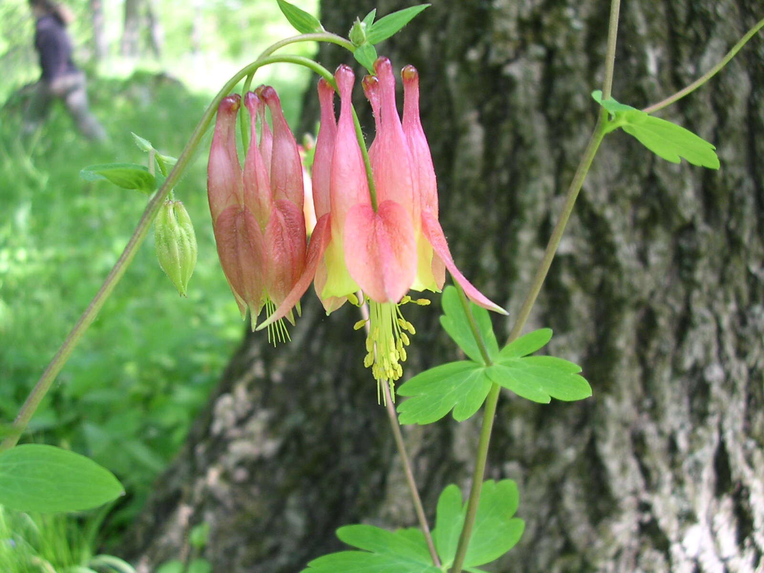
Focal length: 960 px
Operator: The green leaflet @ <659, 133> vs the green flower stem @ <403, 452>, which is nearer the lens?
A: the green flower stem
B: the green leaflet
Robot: B: the green leaflet
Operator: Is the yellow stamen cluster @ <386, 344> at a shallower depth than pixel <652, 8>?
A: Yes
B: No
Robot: A: Yes
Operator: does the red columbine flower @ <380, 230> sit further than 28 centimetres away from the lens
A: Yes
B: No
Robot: B: No
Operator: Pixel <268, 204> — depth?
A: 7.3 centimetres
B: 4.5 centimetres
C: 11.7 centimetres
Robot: C: 11.7 centimetres
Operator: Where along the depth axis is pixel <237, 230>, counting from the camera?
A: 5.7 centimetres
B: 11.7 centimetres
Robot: B: 11.7 centimetres
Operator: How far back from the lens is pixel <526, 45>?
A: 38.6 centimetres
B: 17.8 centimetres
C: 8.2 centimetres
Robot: B: 17.8 centimetres
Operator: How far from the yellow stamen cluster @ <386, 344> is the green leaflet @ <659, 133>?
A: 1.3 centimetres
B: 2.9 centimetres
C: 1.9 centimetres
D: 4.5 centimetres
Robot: D: 4.5 centimetres
